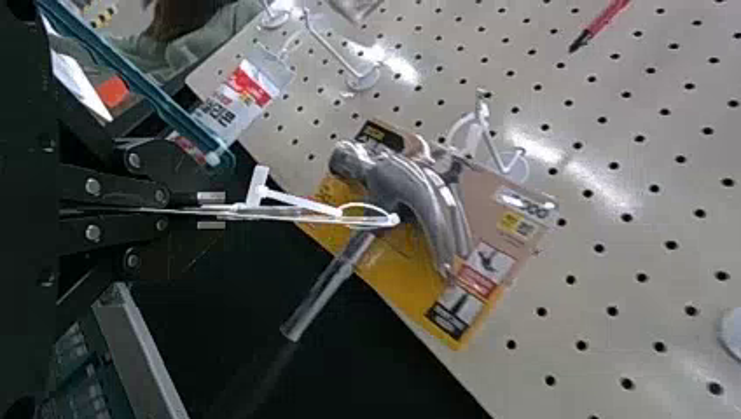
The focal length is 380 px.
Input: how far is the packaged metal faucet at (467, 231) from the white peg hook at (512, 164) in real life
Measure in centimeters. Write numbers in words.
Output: eleven centimetres
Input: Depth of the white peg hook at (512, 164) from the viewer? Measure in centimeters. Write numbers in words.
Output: twenty-nine centimetres
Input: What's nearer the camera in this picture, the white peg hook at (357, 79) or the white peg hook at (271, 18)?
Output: the white peg hook at (357, 79)
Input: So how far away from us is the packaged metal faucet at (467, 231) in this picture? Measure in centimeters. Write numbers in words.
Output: twenty centimetres
